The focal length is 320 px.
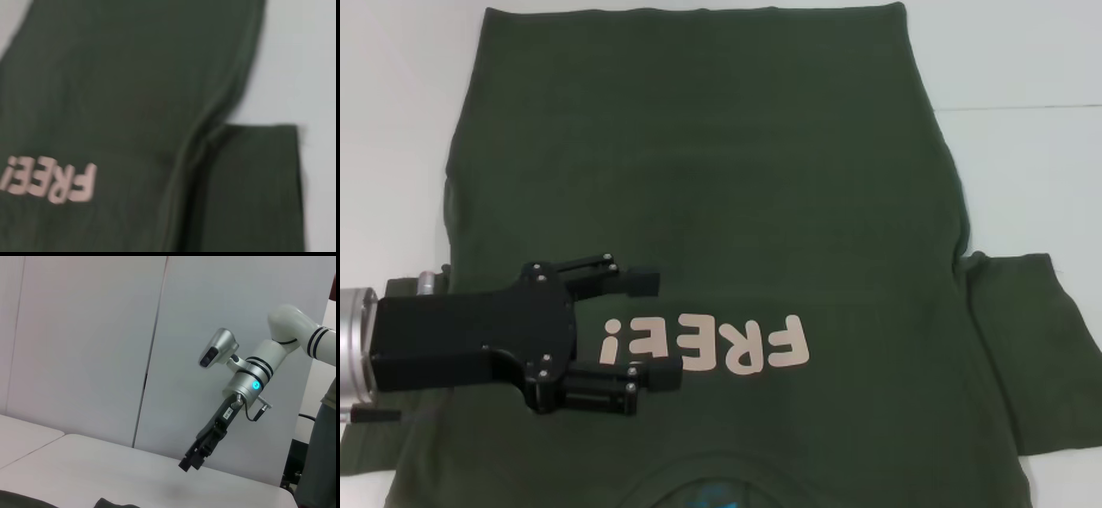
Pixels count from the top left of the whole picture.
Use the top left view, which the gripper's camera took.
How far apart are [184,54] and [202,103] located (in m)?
0.09

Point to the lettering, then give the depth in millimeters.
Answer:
(50, 180), 432 millimeters

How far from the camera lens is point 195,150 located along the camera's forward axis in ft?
1.08

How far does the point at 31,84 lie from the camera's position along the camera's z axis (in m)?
0.56

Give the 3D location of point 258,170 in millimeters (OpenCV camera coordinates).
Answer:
(85, 41, 307)

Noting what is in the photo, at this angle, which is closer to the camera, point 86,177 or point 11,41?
point 86,177

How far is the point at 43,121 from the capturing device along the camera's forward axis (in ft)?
1.64

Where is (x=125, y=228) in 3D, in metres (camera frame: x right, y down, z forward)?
(-0.049, 0.109, 0.345)

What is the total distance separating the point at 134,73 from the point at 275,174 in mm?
246

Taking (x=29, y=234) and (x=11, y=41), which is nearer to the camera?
(x=29, y=234)

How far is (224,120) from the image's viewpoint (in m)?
0.35

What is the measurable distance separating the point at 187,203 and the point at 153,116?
0.411ft

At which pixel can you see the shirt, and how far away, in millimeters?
(131, 79), 450 millimeters

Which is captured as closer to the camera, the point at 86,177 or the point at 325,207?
the point at 325,207

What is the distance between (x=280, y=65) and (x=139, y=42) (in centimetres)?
21.9

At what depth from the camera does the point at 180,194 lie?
314mm

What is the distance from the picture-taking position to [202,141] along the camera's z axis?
334mm

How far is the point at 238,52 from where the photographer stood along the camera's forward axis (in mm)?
383

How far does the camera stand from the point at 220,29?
0.41 meters
